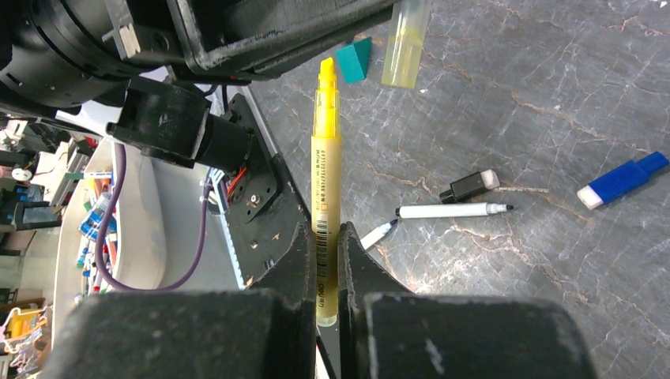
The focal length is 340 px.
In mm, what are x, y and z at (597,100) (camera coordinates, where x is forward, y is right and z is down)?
(208, 163, -56)

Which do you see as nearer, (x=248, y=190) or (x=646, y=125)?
(x=646, y=125)

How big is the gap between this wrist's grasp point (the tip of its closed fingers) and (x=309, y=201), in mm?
208

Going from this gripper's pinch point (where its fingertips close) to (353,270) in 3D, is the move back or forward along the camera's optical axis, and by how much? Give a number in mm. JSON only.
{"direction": "back", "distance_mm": 58}

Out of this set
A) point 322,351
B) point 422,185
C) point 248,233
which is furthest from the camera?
point 248,233

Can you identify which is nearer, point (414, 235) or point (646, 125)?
point (646, 125)

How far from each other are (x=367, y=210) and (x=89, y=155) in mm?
1044

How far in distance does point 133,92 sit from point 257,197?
0.531 ft

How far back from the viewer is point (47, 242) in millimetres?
4413

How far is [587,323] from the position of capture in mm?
188

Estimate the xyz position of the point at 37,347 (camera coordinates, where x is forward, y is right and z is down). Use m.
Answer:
(2.076, -1.811, 0.963)

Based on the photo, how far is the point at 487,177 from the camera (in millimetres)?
231

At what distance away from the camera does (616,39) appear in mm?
209

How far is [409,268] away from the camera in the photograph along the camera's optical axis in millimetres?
265

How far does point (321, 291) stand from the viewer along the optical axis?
7.6cm

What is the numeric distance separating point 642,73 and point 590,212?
8.7 cm

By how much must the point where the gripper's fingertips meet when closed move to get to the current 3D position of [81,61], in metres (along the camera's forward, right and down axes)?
(0.006, -0.114, -0.076)

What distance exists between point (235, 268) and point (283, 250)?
0.277 ft

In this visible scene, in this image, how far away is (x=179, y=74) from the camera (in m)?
0.13

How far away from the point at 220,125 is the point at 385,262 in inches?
9.84

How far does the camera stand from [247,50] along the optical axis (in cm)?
11.9

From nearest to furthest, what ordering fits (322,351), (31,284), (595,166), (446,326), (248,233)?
(446,326) → (322,351) → (595,166) → (248,233) → (31,284)

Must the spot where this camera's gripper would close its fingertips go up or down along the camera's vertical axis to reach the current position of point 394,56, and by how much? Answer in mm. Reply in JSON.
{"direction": "up", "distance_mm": 64}

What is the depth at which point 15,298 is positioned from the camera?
3.83 meters

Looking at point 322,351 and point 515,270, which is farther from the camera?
point 515,270

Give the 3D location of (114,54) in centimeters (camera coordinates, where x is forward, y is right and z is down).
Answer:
(15.3, -9.9, -6.1)

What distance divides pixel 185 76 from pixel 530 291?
22.2 centimetres
